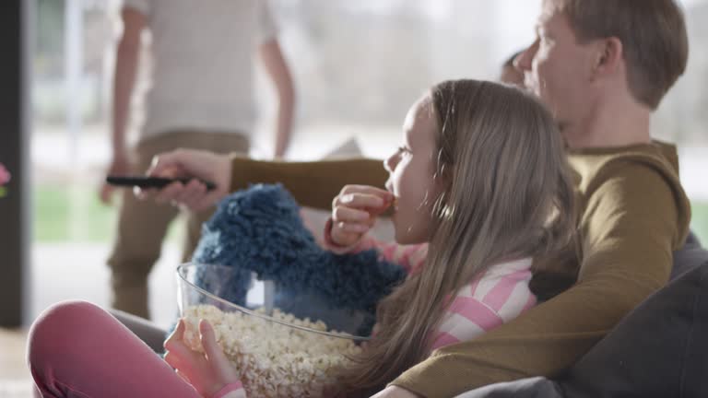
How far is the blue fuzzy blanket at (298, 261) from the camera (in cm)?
248.5
